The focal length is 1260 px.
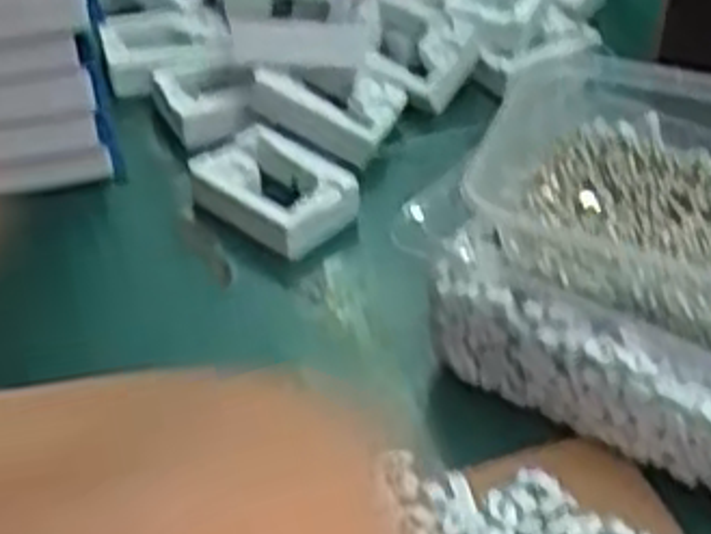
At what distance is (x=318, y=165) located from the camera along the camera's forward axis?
0.52 meters

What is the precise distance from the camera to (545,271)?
390 millimetres

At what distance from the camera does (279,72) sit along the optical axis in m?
0.55

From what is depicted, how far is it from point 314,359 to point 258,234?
0.206ft

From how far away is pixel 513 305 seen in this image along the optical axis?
0.40 m

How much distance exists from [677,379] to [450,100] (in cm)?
22.3

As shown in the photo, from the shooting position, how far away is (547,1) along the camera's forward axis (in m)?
0.59

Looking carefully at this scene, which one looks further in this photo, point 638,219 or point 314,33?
point 314,33

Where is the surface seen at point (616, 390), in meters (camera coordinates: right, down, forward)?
(0.080, 0.038, 0.383)

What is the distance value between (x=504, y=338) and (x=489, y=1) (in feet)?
0.78

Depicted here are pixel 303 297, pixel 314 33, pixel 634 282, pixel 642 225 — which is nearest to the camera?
pixel 634 282

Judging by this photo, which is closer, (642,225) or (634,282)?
(634,282)

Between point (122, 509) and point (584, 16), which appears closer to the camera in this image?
point (122, 509)

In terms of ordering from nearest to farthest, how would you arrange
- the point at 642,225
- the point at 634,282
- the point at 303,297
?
the point at 634,282, the point at 642,225, the point at 303,297

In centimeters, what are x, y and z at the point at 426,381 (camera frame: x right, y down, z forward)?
(2.5, 4.0, 44.3)

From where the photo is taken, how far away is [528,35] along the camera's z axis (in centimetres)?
57.1

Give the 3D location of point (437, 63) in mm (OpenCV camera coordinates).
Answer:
(37, -91, 571)

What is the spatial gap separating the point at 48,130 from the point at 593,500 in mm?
306

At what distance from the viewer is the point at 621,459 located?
0.40 metres

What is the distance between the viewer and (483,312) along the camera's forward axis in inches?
15.95

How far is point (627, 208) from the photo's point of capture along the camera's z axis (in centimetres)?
42.8

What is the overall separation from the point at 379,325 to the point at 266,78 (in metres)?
0.13

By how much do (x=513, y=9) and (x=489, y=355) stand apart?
21.9cm
